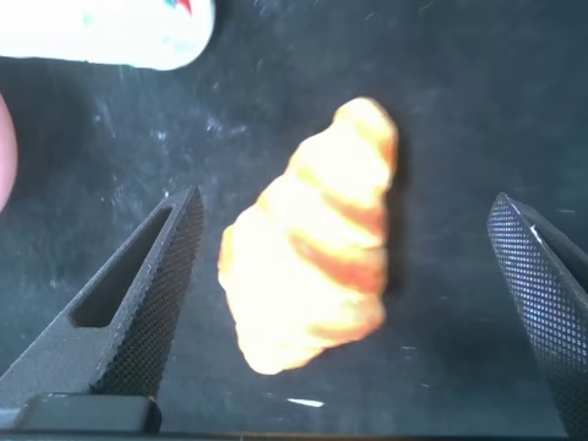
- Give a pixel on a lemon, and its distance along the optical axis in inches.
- I don't see a lemon.
- If I'm looking through this camera, how far away is the point at [256, 105]? Reply in plain English.
- Looking through the camera, the point at [256, 105] is about 7.8 inches away.
- Find a golden croissant and give the pixel.
- [312, 239]
